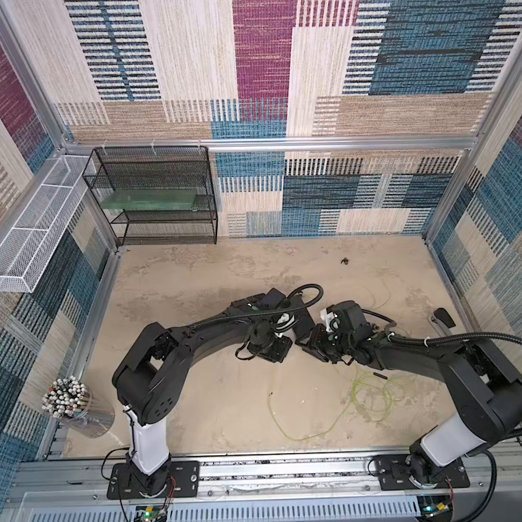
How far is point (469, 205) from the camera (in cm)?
104.1
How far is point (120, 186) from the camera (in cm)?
108.6
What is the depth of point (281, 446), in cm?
79.4
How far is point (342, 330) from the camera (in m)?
0.77
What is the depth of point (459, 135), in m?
0.96
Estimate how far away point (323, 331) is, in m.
0.84
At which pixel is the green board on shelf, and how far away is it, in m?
(111, 199), 1.031 m
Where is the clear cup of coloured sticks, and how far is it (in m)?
(68, 399), 0.683 m
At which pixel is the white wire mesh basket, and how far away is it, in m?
(45, 229), 0.727 m
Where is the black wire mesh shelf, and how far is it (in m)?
(155, 195), 1.083 m
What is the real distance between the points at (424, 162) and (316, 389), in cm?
77.2
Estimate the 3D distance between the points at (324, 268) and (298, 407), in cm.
48.7
